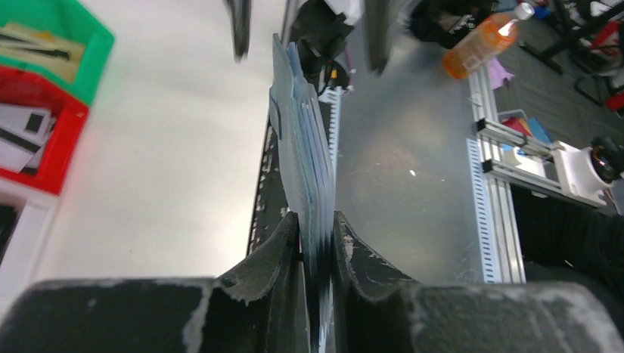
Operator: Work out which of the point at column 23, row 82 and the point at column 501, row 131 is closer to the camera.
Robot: Closer: the point at column 23, row 82
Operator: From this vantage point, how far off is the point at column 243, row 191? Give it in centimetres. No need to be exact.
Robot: It's 49 centimeters away.
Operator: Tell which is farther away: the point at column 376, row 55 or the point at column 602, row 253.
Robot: The point at column 602, row 253 is farther.
